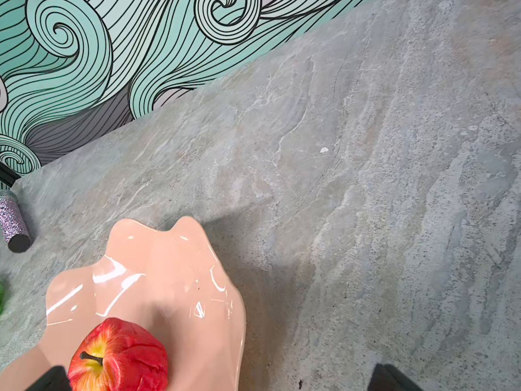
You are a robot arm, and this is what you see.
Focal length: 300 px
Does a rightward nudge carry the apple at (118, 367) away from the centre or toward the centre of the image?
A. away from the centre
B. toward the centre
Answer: B
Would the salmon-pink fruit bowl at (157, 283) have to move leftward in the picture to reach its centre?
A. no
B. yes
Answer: A
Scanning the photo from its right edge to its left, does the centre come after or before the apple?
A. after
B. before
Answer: B
